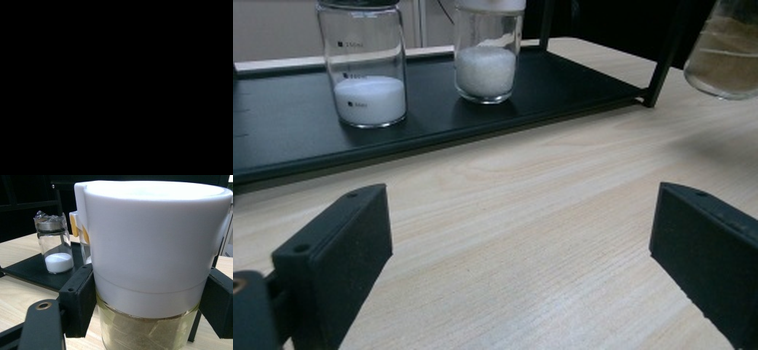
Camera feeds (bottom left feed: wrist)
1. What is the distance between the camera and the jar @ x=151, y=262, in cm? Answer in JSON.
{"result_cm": 5}
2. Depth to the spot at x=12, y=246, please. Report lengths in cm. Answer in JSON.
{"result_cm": 52}
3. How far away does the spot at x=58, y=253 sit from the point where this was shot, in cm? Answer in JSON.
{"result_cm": 32}
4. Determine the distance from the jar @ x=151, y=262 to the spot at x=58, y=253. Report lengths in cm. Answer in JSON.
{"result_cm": 30}
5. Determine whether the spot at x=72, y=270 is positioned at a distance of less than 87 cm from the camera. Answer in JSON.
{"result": true}
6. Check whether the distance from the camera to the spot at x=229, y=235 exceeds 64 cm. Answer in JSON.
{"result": true}
